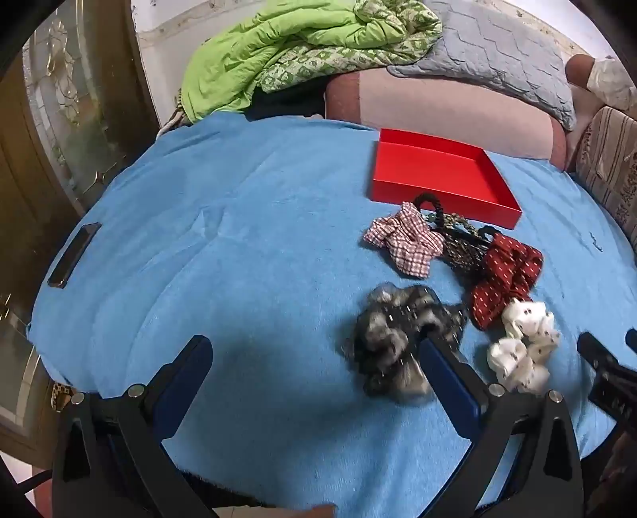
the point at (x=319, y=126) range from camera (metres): 0.556
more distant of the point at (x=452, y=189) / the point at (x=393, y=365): point at (x=452, y=189)
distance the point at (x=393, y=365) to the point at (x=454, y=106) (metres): 0.668
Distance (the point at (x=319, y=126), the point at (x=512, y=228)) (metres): 0.500
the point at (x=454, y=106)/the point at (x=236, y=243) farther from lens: point at (x=454, y=106)
